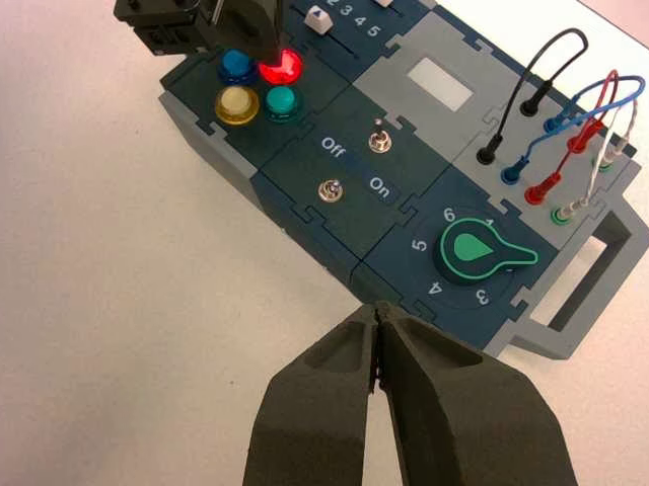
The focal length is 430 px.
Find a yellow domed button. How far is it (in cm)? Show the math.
Pixel: (238, 98)
Endpoints: (216, 105), (259, 105)
Span in pixels = 259 - 216 = 43 px
Physical span ≈ 3.1 cm
Depth = focal length * physical span / span in pixels = 430 * 3.1 / 43 = 31.0 cm
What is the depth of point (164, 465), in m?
0.34
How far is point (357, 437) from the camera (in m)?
0.07
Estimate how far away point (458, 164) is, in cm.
31.9
